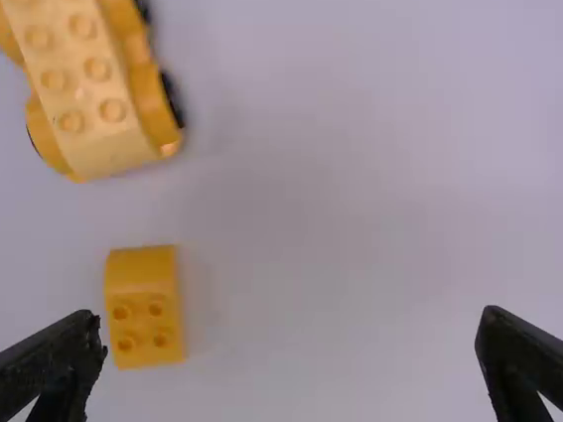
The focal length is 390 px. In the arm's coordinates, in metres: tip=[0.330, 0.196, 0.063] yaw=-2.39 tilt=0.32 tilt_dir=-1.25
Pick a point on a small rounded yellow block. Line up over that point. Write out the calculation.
Small rounded yellow block: at (140, 278)
Spot straight below the gripper: (261, 226)
Offset right in the picture: about -0.055 m
Offset up in the picture: about -0.015 m
Picture right, in the arm's axes = (cos(yaw), sin(yaw)) = (cos(-2.39), sin(-2.39)) = (-0.731, -0.683)
Picture up, in the arm's axes = (-sin(yaw), cos(yaw)) = (0.683, -0.731)
Move = offset right * picture right + offset up * picture up = -0.055 * (-0.731, -0.683) + (-0.015) * (0.683, -0.731) = (0.030, 0.049) m
Goal = tip + move = (0.330, 0.196) + (0.030, 0.049) = (0.360, 0.245) m
Distance to move = sqrt(0.030^2 + 0.049^2) = 0.057 m
Lined up already (within 0.02 m)? 0.057 >= 0.02, so no
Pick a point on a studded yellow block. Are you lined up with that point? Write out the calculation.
Studded yellow block: at (57, 5)
Spot straight below the gripper: (261, 226)
Offset right in the picture: about -0.068 m
Offset up in the picture: about 0.090 m
Picture right, in the arm's axes = (cos(yaw), sin(yaw)) = (cos(-2.39), sin(-2.39)) = (-0.731, -0.683)
Picture up, in the arm's axes = (-sin(yaw), cos(yaw)) = (0.683, -0.731)
Move = offset right * picture right + offset up * picture up = -0.068 * (-0.731, -0.683) + 0.090 * (0.683, -0.731) = (0.111, -0.019) m
Goal = tip + move = (0.330, 0.196) + (0.111, -0.019) = (0.441, 0.177) m
Distance to move = sqrt(0.111^2 + (-0.019)^2) = 0.113 m
Lined up (within 0.02 m)? 0.113 >= 0.02, so no
